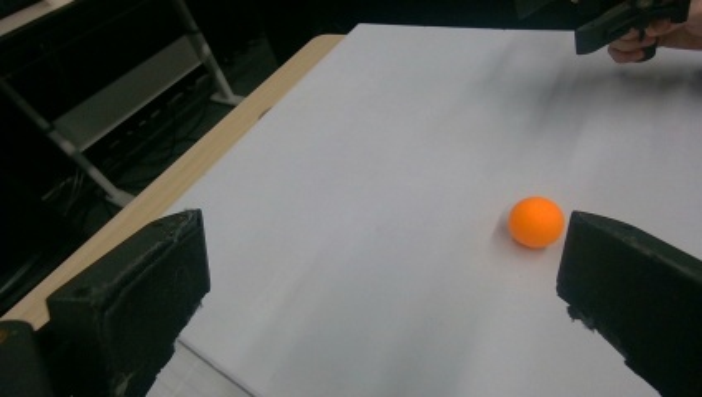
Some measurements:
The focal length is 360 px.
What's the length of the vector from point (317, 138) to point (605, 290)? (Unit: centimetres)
roughly 40.7 centimetres
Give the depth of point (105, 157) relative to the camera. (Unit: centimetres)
roughly 181.3 centimetres
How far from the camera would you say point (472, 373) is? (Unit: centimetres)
roughly 24.5 centimetres
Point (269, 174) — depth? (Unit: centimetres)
roughly 43.1 centimetres
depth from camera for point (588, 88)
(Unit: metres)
roughly 0.408 metres
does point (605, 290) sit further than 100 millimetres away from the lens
no
